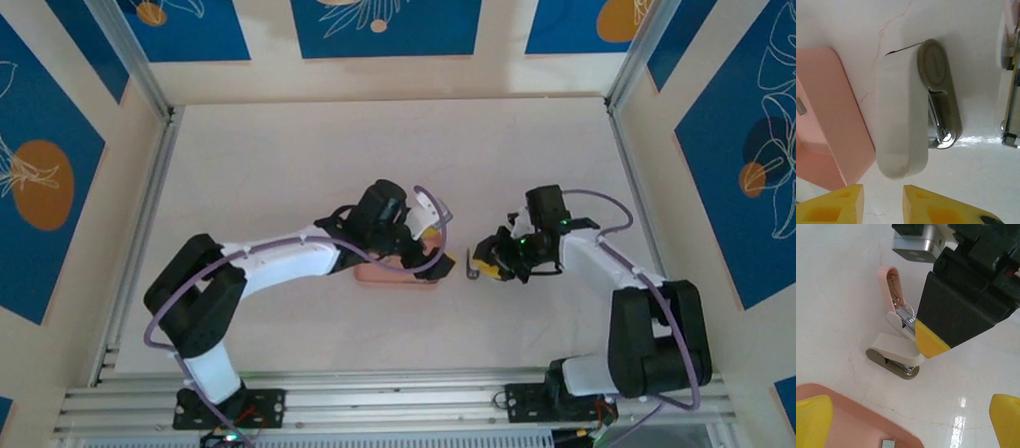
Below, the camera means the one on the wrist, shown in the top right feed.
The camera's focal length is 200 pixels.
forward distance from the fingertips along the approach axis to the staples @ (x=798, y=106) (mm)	156
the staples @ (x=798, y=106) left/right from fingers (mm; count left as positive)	102
